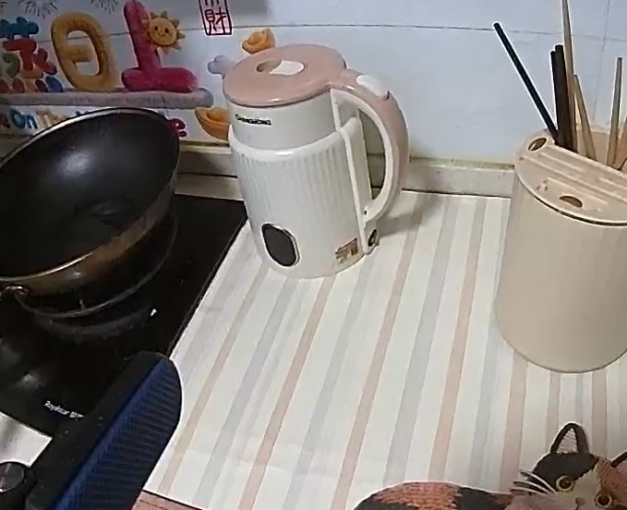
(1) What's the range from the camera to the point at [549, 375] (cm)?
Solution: 50.7 centimeters
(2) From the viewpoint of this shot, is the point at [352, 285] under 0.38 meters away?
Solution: no
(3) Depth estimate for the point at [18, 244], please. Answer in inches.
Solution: 25.9 inches
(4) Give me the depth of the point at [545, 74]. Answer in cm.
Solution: 57.0 centimeters
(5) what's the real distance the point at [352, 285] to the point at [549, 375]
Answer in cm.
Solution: 23.8 centimeters
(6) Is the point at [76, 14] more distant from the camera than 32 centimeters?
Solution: yes
